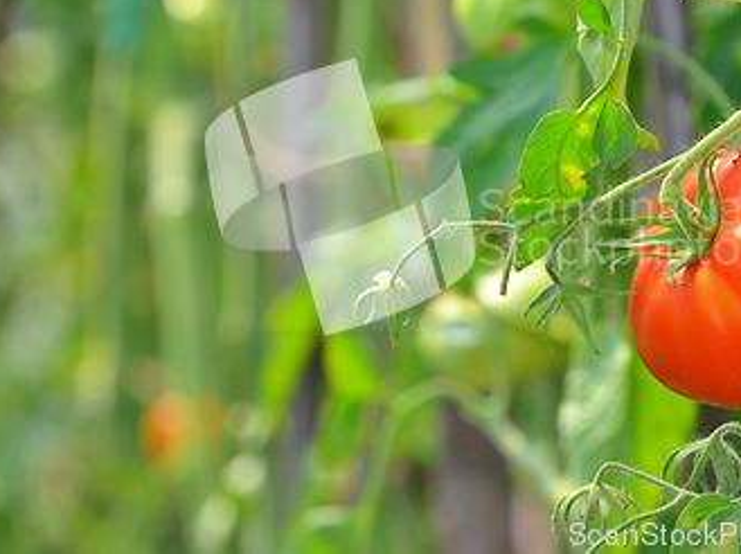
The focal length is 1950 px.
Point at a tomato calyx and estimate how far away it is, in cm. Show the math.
Location: (692, 221)
Endpoints: (672, 284), (715, 154)
Size in the image = √((715 - 672)² + (284 - 154)²) = 137 px
Actual size ≈ 4.1 cm
Distance from the camera = focal length × actual size / size in the image = 1950 × 4.1 / 137 = 58.4 cm
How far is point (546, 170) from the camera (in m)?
0.584
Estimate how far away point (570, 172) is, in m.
0.584
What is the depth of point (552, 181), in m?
0.585
